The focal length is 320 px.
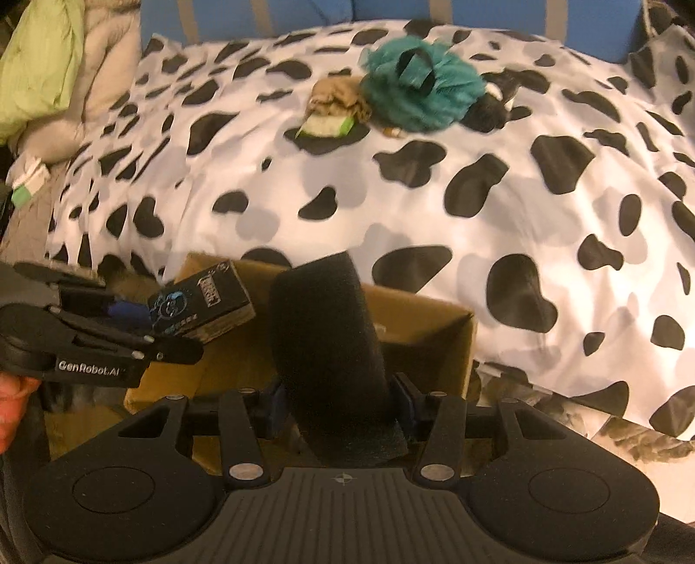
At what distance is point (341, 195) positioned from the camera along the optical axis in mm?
291

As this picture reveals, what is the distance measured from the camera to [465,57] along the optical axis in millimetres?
371

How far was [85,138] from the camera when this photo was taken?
528 mm

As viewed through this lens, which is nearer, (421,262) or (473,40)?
(421,262)

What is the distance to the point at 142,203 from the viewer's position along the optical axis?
36.6cm

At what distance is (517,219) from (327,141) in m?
0.21

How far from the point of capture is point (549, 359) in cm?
24.0

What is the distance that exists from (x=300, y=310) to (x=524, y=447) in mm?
85

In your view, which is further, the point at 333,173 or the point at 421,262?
the point at 333,173

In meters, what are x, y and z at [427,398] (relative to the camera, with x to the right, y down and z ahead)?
(0.027, 0.031, 0.100)

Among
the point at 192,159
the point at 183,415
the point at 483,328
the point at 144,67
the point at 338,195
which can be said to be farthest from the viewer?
the point at 144,67

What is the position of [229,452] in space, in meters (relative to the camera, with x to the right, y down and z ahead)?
(-0.025, 0.033, 0.063)

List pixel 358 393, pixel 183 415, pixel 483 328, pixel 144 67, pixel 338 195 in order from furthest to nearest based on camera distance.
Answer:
pixel 144 67, pixel 338 195, pixel 483 328, pixel 358 393, pixel 183 415

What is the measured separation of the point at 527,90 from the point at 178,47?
814 mm

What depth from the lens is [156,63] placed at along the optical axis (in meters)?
0.56

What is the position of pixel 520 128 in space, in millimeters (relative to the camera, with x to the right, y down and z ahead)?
(190, -186, 275)

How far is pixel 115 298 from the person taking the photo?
7.78 inches

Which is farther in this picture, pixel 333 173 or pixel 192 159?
pixel 192 159

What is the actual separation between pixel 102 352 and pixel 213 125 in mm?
394

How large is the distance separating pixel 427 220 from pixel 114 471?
264 millimetres

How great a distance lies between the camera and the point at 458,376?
0.646 feet

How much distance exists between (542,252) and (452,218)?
3.20 inches

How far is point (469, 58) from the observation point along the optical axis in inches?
14.51
